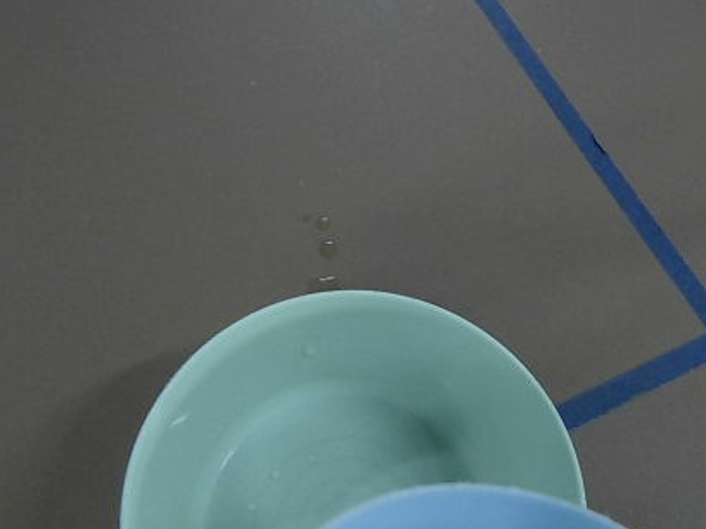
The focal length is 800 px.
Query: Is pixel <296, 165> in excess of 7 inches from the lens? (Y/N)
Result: Y
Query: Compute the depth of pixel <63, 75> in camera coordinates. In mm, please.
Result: approximately 315 millimeters
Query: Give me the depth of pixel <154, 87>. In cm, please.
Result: approximately 31.7 centimeters
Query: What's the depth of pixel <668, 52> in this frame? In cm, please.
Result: approximately 35.5 centimeters
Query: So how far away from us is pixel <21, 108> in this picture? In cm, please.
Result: approximately 30.6 centimeters
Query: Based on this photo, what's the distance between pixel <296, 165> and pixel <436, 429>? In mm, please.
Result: approximately 116 millimeters
